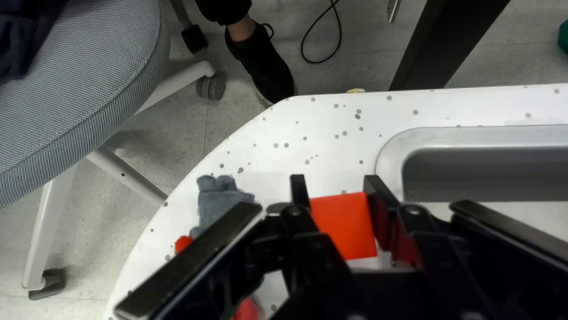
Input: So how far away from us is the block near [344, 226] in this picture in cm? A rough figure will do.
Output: 16 cm
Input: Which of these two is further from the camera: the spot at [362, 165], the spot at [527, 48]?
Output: The spot at [527, 48]
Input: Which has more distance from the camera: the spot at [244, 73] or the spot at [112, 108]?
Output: The spot at [244, 73]
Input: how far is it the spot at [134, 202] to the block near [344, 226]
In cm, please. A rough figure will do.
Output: 75 cm
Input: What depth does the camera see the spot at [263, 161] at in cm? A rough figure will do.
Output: 20 cm
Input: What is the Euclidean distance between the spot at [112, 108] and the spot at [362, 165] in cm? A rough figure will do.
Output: 29 cm
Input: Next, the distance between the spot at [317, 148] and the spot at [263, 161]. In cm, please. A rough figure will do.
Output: 3 cm
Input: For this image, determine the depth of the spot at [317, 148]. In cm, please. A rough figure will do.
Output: 20 cm
